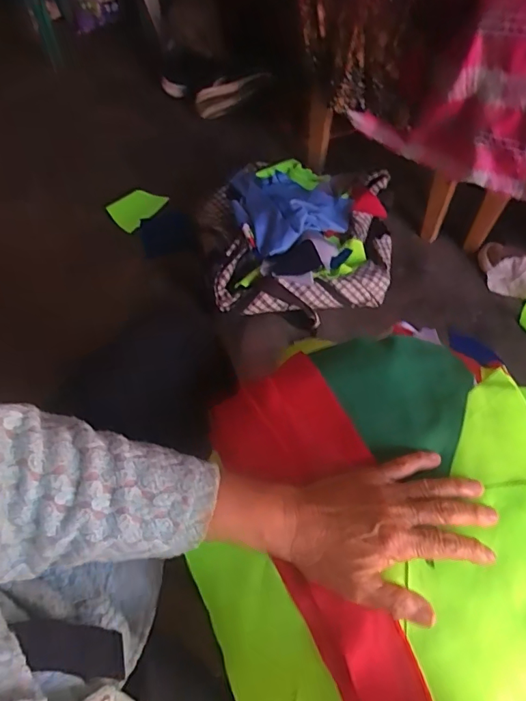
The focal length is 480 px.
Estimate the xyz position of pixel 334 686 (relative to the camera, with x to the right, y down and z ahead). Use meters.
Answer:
(0.053, 0.241, 0.347)

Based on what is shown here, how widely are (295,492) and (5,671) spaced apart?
0.655 ft

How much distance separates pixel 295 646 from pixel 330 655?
2.6 cm

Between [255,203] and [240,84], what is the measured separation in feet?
1.228

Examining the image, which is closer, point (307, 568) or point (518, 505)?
point (307, 568)

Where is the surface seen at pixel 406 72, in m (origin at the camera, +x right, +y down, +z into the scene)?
(0.259, -0.498, 0.817)

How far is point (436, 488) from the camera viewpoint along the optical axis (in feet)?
1.233

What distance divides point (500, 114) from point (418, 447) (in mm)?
602

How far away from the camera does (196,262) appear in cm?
107.4

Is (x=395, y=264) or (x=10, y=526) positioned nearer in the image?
(x=10, y=526)

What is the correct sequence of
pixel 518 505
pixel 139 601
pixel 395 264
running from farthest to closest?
pixel 395 264
pixel 139 601
pixel 518 505

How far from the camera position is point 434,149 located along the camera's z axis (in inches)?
34.17

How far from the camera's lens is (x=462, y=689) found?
0.337 m

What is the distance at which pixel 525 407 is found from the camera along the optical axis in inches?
17.36

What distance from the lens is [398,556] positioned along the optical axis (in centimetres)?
34.0

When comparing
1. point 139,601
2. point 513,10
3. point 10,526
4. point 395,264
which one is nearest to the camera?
point 10,526

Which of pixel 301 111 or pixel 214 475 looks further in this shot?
pixel 301 111

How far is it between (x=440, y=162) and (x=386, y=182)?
0.559 feet

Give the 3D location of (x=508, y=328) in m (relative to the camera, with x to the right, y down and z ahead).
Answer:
(0.546, -0.048, 1.007)

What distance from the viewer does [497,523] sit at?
372mm

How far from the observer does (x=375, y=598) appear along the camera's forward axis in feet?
1.085

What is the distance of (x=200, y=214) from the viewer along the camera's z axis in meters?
1.099

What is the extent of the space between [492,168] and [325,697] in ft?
2.647
